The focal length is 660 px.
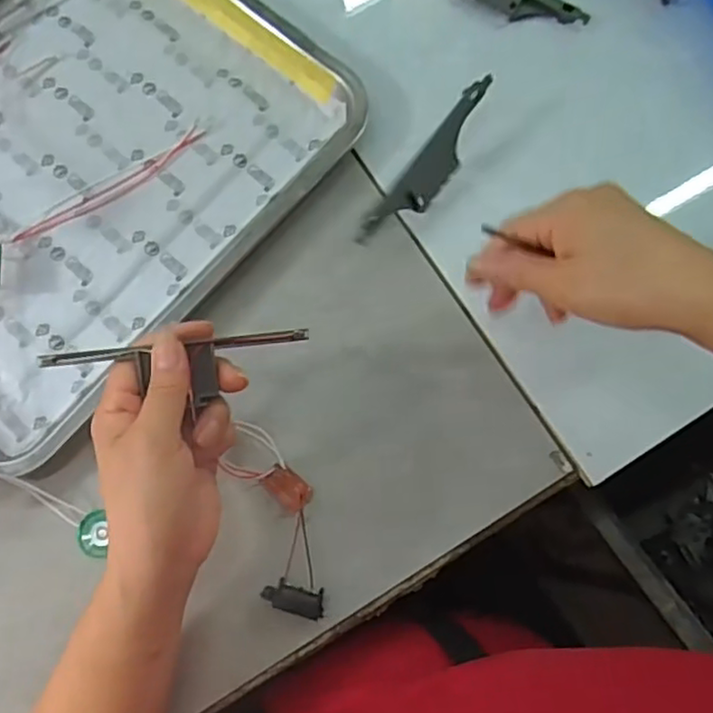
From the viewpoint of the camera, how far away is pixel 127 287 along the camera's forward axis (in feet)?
1.360

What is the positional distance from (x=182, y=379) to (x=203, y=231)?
5.63 inches

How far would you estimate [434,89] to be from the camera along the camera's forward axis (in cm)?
48.4

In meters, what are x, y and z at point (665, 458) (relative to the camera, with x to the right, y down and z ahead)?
(0.318, 0.107, 0.703)

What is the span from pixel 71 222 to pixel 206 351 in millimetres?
162

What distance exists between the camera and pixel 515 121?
1.557ft

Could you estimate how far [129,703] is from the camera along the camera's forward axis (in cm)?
28.9

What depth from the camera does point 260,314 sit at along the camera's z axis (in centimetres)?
41.5

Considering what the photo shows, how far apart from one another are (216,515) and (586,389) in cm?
26.4

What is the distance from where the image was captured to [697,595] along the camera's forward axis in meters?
0.749

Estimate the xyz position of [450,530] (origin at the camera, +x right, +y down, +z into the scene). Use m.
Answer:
(0.056, 0.105, 0.392)

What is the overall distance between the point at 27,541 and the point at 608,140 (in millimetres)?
451

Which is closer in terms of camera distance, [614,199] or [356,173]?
[614,199]

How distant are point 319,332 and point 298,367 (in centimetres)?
2.6

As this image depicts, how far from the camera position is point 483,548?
34.48 inches

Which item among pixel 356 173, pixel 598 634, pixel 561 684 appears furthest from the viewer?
pixel 598 634

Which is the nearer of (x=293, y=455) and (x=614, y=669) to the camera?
(x=614, y=669)

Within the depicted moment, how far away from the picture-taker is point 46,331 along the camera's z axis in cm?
39.8

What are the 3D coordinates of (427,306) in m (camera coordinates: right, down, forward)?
(0.044, -0.031, 0.421)

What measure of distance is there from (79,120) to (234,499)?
11.03 inches

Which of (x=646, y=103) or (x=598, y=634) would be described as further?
(x=598, y=634)

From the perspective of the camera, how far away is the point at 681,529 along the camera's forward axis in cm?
75.9

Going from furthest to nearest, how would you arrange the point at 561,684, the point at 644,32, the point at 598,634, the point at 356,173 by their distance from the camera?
the point at 598,634 > the point at 644,32 > the point at 356,173 > the point at 561,684
